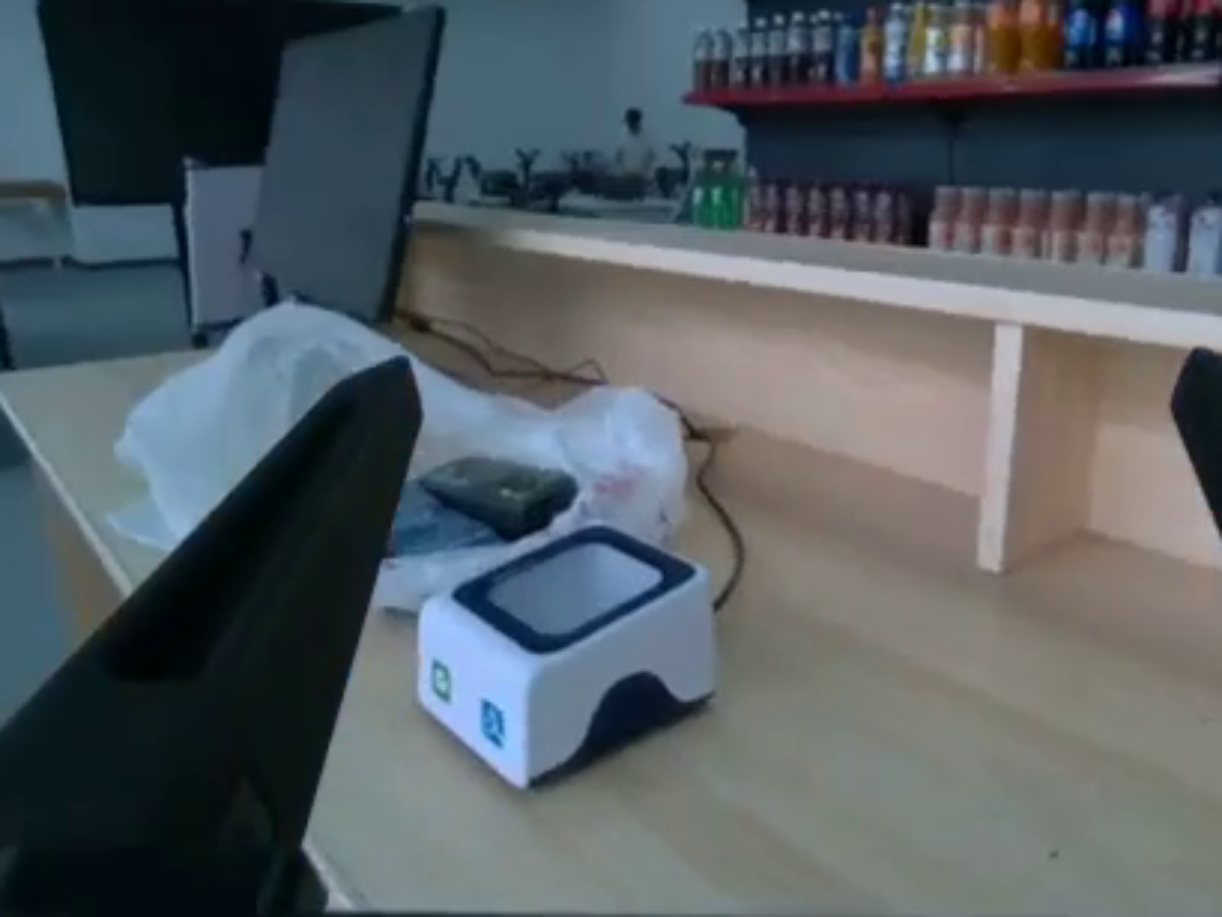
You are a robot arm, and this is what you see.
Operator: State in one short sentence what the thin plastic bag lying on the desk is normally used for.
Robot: It is normally used for carrying or holding items.
Operator: Does the white scanner at <563, 652> have a width larger than 31 cm? (Y/N)
Robot: N
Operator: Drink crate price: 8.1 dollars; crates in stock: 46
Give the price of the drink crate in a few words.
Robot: 8.1 dollars
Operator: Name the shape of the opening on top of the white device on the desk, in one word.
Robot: Rectangular
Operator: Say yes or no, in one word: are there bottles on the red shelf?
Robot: Yes
